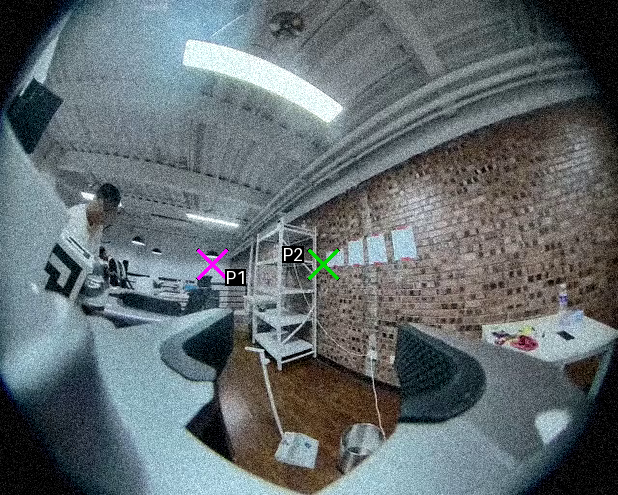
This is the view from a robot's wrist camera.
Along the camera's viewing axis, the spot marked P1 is 503cm out.
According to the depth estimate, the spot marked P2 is 206cm from the camera.
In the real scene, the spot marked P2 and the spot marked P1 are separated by 495cm, point to point.
